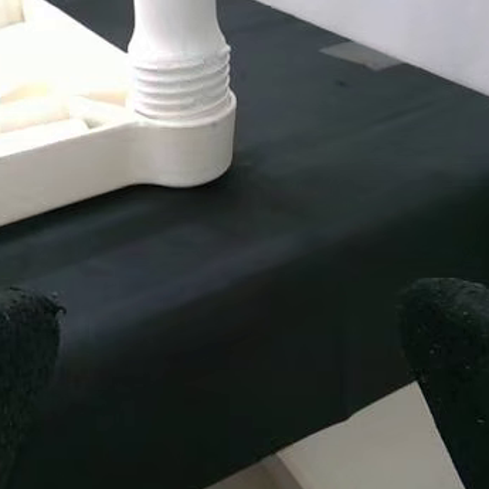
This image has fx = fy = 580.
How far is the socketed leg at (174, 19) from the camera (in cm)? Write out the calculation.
True span ≈ 3.6 cm
Opposite edges: (134, 22), (218, 17)
Span in the image = √((218 − 134)² + (22 − 17)²) = 84 px
Depth = focal length × true span / span in the image = 580 × 3.6 / 84 = 24.9 cm
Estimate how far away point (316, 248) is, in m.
0.258
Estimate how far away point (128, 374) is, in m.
0.223
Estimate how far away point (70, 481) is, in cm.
22.7
